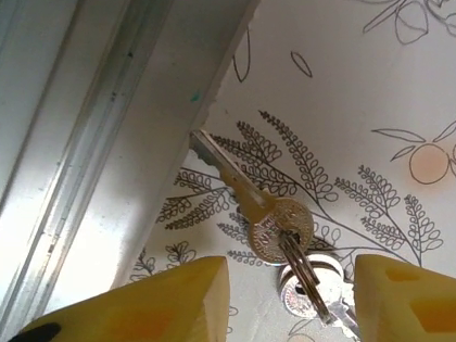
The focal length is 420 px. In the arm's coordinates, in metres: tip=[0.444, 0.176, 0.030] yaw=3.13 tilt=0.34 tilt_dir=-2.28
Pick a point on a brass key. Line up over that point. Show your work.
Brass key: pixel (243, 194)
Where the gripper would land: (285, 257)
Offset right in the image ≈ -0.009 m
Offset up in the image ≈ 0.016 m
Image right, in the arm's axes = (cos(yaw), sin(yaw)) = (cos(3.13), sin(3.13)) = (-1.000, 0.012)
Image up, in the arm's axes = (-sin(yaw), cos(yaw)) = (-0.012, -1.000)
Move = offset right · image right + offset up · image up = -0.009 · (-1.000, 0.012) + 0.016 · (-0.012, -1.000) = (0.009, -0.016) m
Goal = tip + move = (0.444, 0.176) + (0.009, -0.016) = (0.453, 0.160) m
Length of the move = √(0.009² + (-0.016)²) = 0.018 m
Lined up before the move (within 0.02 m)? 0.018 < 0.02, so yes
